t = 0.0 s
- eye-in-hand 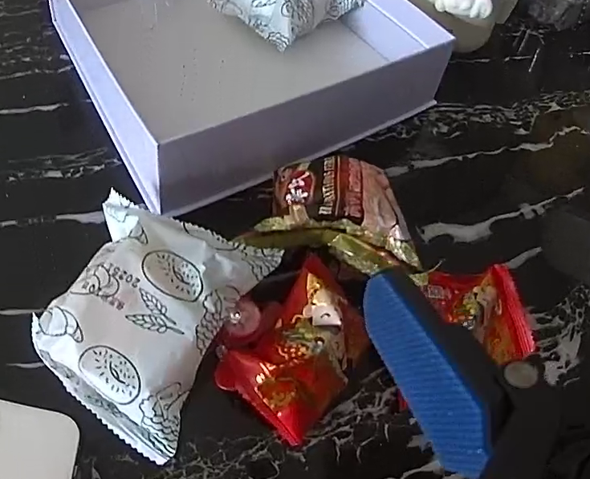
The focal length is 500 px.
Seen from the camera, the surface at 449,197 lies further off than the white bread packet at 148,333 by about 123 millimeters.
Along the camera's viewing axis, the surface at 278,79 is 337 millimeters out.
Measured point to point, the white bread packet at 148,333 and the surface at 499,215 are 232 millimeters apart.
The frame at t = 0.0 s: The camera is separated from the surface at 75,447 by 185 millimeters.
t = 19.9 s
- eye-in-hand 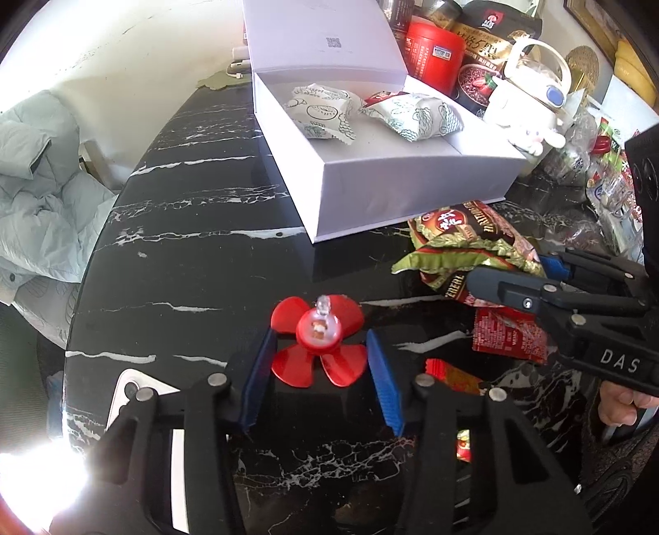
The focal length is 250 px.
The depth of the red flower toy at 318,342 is 101 millimeters.
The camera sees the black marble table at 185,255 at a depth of 152 millimeters.
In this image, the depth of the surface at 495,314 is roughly 138 millimeters.
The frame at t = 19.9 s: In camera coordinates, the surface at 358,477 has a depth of 90 millimeters.
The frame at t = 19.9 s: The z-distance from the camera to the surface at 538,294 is 84 millimeters.
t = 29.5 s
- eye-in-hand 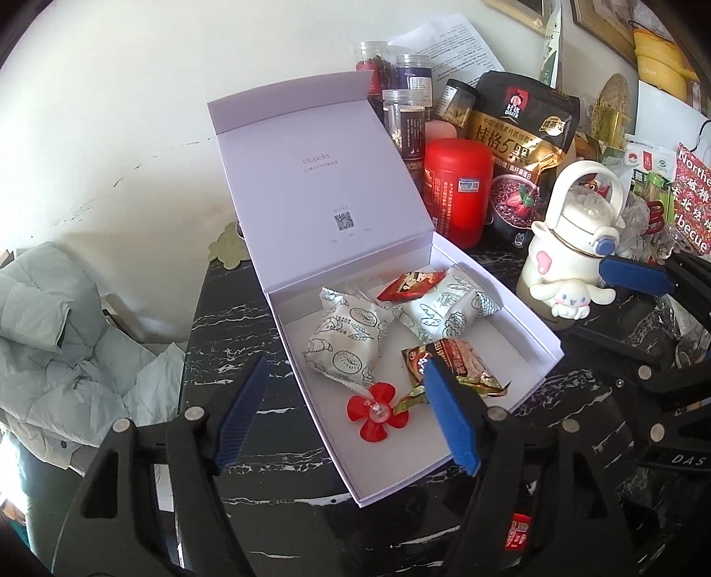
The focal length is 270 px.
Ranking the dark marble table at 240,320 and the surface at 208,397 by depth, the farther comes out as the dark marble table at 240,320.
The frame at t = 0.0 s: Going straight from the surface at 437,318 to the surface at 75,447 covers 162 millimeters.
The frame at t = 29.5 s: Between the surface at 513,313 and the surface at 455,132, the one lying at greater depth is the surface at 455,132.
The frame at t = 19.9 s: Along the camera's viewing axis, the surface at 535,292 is 86 millimeters out.
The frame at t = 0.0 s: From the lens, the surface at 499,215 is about 308 millimeters away.
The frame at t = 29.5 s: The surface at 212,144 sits 419 millimeters from the camera.
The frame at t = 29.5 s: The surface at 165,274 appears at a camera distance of 581 millimeters.
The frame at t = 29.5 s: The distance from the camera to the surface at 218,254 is 458 millimeters.
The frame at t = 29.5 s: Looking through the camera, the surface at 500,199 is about 358 millimeters away.
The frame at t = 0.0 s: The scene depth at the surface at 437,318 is 101 millimeters.
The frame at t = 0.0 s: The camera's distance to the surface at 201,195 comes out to 267 millimeters.
